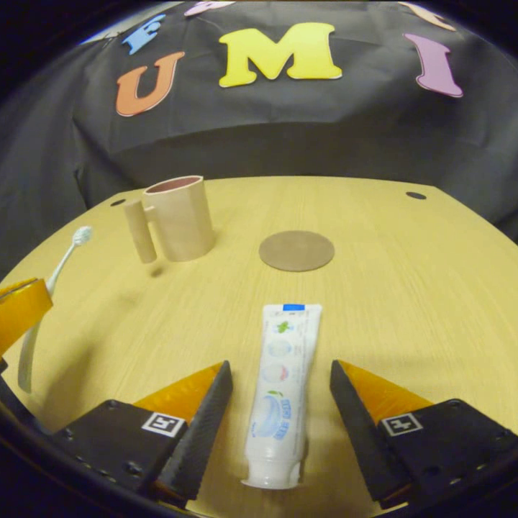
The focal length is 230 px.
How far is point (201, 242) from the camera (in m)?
0.275
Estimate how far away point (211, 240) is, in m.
0.295
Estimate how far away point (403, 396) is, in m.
0.088
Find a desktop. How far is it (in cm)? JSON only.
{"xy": [434, 288], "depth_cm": 21.7}
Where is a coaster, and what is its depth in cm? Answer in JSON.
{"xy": [296, 250], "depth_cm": 28.5}
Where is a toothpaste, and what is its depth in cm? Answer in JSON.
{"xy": [278, 392], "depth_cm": 12.6}
